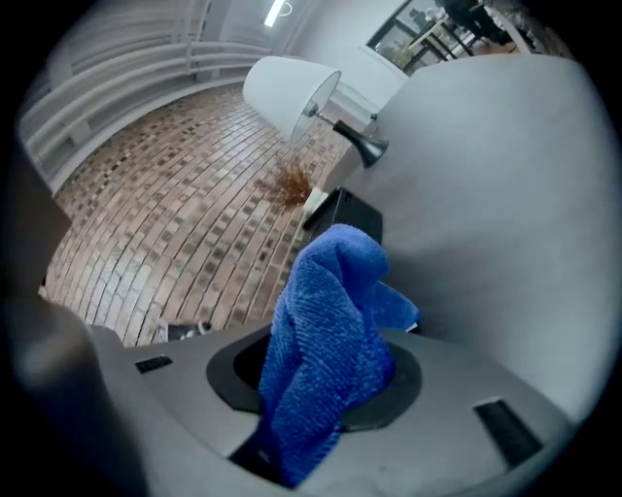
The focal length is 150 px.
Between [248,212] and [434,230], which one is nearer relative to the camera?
[434,230]

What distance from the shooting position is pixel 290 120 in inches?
9.90

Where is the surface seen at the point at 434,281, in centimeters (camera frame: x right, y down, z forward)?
(10.3, 3.0, 10.0)

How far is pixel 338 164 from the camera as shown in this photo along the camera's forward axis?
29.87 inches

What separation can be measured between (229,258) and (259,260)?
0.131 m

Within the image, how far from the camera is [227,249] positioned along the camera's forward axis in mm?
584

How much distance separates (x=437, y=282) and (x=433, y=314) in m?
0.026

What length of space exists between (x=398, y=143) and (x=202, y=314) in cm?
80.4

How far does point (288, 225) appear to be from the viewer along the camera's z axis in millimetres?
762

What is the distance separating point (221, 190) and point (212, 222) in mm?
192

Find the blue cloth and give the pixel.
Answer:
(326,319)

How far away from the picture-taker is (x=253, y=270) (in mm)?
606

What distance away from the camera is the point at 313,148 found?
45.68 inches

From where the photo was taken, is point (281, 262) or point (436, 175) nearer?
point (436, 175)

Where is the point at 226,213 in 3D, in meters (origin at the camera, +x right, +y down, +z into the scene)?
(-0.407, -0.160, 0.635)

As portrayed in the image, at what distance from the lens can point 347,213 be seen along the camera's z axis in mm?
173

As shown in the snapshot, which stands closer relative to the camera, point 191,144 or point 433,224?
point 433,224

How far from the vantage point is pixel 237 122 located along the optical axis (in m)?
0.889
